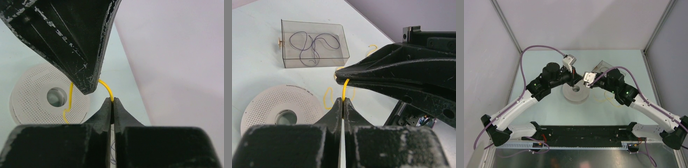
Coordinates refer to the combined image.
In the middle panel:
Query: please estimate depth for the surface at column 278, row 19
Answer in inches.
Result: ~21.3 inches
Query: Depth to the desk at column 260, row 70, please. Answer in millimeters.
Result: ~447 millimeters
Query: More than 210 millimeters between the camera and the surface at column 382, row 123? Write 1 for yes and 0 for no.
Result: 1
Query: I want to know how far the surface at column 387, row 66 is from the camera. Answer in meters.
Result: ~0.124 meters
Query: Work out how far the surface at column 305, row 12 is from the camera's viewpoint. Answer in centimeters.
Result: ~59.5 centimeters
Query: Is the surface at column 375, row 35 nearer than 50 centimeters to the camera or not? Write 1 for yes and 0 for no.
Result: 0
